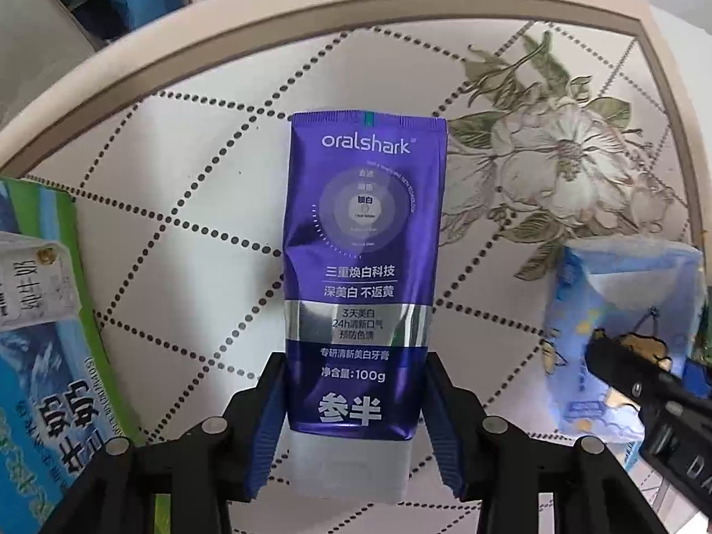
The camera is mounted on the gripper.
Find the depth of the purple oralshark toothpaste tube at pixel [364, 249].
~0.094 m
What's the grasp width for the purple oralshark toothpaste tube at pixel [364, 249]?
~0.044 m
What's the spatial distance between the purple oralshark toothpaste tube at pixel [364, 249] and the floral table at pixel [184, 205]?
~0.073 m
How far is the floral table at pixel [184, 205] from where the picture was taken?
~0.116 m
